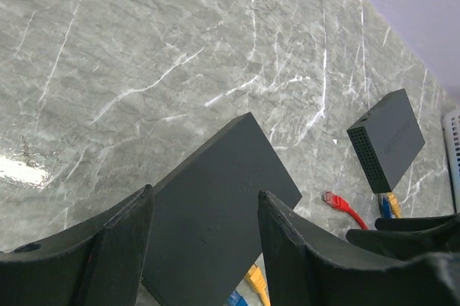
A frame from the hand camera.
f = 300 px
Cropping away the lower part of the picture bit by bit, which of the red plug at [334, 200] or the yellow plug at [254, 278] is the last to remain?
the red plug
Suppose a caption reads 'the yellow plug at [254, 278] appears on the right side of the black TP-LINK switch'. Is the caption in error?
yes
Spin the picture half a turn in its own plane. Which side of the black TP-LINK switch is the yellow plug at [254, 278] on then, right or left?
right
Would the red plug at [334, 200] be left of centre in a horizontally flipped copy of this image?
yes
